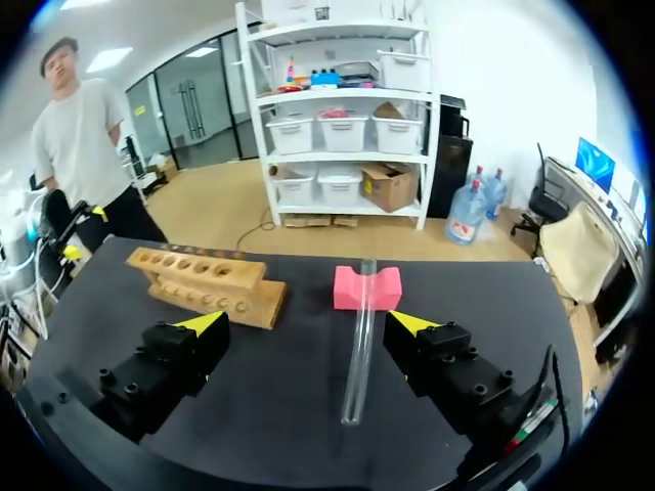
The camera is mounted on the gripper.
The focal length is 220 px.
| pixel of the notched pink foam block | (387, 291) |
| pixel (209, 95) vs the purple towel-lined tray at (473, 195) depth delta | purple towel-lined tray not found |
